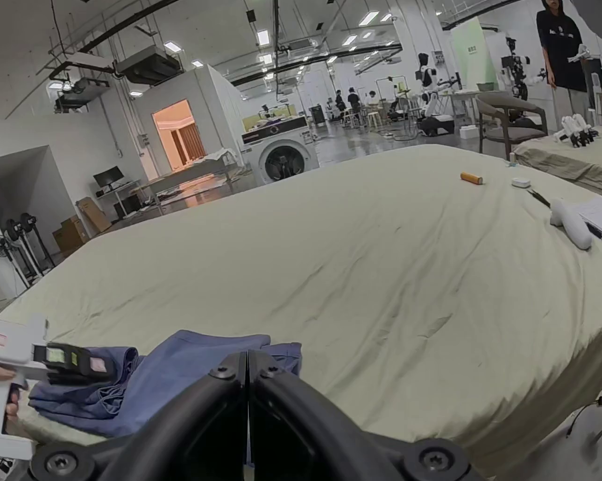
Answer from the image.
Q: Which one is closer up, the orange cylinder near (471,177) or point (466,96)?
A: the orange cylinder near (471,177)
Q: Point (175,147) — depth?
A: 21.8 feet
Q: Which of these is closer to the viewer: point (220,54) or point (33,127)?
A: point (33,127)
Q: Work out which of point (440,312) and point (180,264) is closer to the camera.
A: point (440,312)
